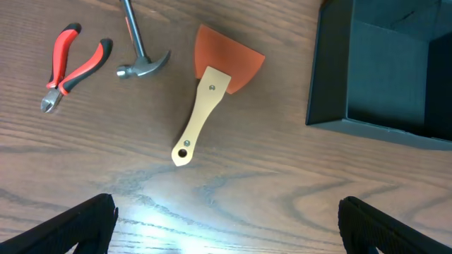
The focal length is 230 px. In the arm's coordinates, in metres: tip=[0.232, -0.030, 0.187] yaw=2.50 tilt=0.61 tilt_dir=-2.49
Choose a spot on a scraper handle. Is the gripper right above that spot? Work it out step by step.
Scraper handle: at (215, 80)
Spot straight below the gripper: (196, 172)
Error right in the image ~ 0.018 m
Error up in the image ~ 0.115 m
Image right, in the arm's axes = (cos(yaw), sin(yaw)) = (cos(2.50), sin(2.50)) = (-0.801, 0.598)
Image up, in the arm's axes = (-sin(yaw), cos(yaw)) = (-0.598, -0.801)
Move = error right * image right + error up * image up = 0.018 * (-0.801, 0.598) + 0.115 * (-0.598, -0.801) = (-0.083, -0.081) m
Target = tip + move = (0.232, -0.030) + (-0.083, -0.081) = (0.149, -0.111) m
Distance to move = sqrt((-0.083)**2 + (-0.081)**2) = 0.116 m
Lined up (within 0.02 m)? 0.116 >= 0.02, so no
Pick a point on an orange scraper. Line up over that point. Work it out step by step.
Orange scraper: at (228, 63)
Spot straight below the gripper: (196, 172)
Error right in the image ~ 0.036 m
Error up in the image ~ 0.143 m
Image right, in the arm's axes = (cos(yaw), sin(yaw)) = (cos(2.50), sin(2.50)) = (-0.801, 0.598)
Image up, in the arm's axes = (-sin(yaw), cos(yaw)) = (-0.598, -0.801)
Move = error right * image right + error up * image up = 0.036 * (-0.801, 0.598) + 0.143 * (-0.598, -0.801) = (-0.114, -0.093) m
Target = tip + move = (0.232, -0.030) + (-0.114, -0.093) = (0.118, -0.123) m
Distance to move = sqrt((-0.114)**2 + (-0.093)**2) = 0.147 m
Lined up already (within 0.02 m)? 0.147 >= 0.02, so no
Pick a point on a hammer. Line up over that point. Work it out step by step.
Hammer: at (143, 67)
Spot straight below the gripper: (196, 172)
Error right in the image ~ -0.070 m
Error up in the image ~ 0.127 m
Image right, in the arm's axes = (cos(yaw), sin(yaw)) = (cos(2.50), sin(2.50)) = (-0.801, 0.598)
Image up, in the arm's axes = (-sin(yaw), cos(yaw)) = (-0.598, -0.801)
Move = error right * image right + error up * image up = -0.070 * (-0.801, 0.598) + 0.127 * (-0.598, -0.801) = (-0.020, -0.144) m
Target = tip + move = (0.232, -0.030) + (-0.020, -0.144) = (0.212, -0.174) m
Distance to move = sqrt((-0.020)**2 + (-0.144)**2) = 0.145 m
Lined up already (within 0.02 m)? 0.145 >= 0.02, so no
